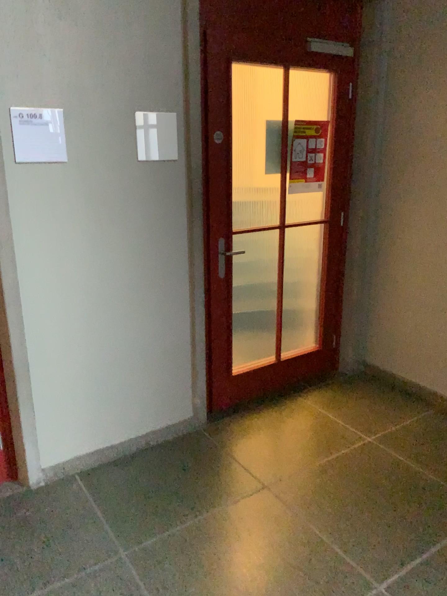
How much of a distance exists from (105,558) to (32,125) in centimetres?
176

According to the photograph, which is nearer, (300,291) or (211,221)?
(211,221)

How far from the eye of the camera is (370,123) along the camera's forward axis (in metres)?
3.18

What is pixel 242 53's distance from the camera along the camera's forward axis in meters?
2.57

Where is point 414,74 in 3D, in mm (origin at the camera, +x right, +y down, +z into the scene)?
(1125, -1273, 2898)

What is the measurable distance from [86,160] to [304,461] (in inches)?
71.3

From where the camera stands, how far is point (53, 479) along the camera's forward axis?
2.42 metres

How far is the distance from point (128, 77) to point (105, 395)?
153 cm

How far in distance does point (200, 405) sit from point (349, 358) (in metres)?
1.29

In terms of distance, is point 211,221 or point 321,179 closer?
point 211,221

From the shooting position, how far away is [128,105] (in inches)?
88.1

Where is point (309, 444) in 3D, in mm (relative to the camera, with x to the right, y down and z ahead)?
(473, 832, 2682)

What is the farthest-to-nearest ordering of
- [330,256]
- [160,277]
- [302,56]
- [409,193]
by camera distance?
1. [330,256]
2. [409,193]
3. [302,56]
4. [160,277]

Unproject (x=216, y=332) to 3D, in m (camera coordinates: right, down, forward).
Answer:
(-0.03, 0.24, 2.84)

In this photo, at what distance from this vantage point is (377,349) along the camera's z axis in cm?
348

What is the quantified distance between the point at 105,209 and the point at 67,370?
2.56 feet

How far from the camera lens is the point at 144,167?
2.34 metres

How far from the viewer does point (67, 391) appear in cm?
238

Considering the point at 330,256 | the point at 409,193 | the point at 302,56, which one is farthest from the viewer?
the point at 330,256

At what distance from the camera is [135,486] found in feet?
7.78

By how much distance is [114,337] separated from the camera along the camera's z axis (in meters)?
2.45

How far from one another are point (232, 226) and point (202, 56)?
2.86 ft

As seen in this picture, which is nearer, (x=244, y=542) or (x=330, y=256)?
(x=244, y=542)
